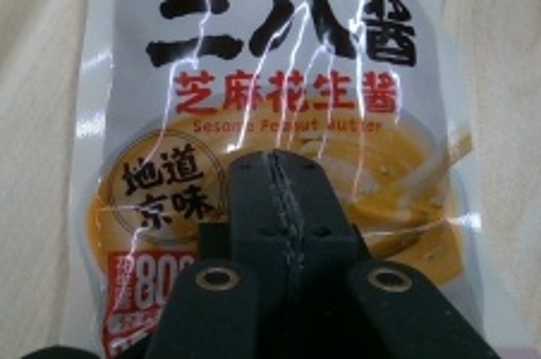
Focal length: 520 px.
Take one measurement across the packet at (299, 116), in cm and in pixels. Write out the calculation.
True size ≈ 9.2 cm
Edges: (76, 110), (464, 121)
Size in the image = sqrt((464 - 76)^2 + (121 - 110)^2) = 388 px
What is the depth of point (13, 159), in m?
0.112
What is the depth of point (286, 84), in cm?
10.4
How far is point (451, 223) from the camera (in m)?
0.096
